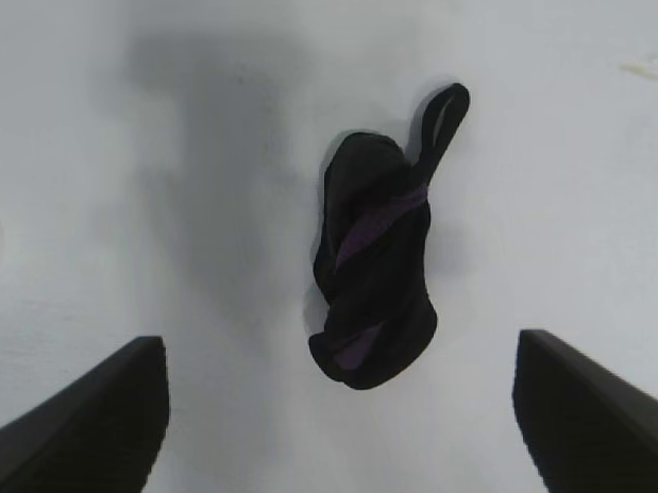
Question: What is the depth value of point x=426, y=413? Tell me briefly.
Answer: The camera is separated from point x=426, y=413 by 25.5 centimeters.

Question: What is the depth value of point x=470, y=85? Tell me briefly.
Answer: The camera is separated from point x=470, y=85 by 23.7 centimeters.

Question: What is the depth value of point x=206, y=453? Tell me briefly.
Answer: The camera is separated from point x=206, y=453 by 29.4 centimeters.

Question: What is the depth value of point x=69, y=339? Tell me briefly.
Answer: The camera is separated from point x=69, y=339 by 31.8 centimeters.

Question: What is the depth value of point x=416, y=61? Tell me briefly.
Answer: The camera is separated from point x=416, y=61 by 24.3 centimeters.

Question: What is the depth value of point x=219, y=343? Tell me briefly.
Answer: The camera is separated from point x=219, y=343 by 28.9 centimeters.

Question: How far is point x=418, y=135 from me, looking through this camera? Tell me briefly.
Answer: The distance between the lens and point x=418, y=135 is 24.6 centimeters.

